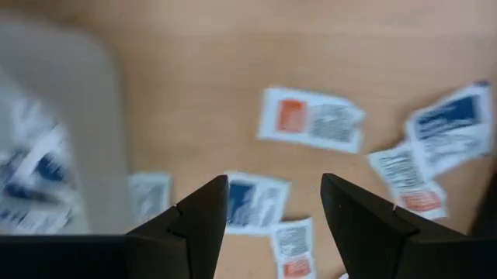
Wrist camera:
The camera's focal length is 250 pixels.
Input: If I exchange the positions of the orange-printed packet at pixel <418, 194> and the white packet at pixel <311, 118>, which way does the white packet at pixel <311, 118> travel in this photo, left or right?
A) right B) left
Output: A
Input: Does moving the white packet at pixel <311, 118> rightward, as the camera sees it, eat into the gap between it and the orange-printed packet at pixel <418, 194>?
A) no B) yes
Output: B
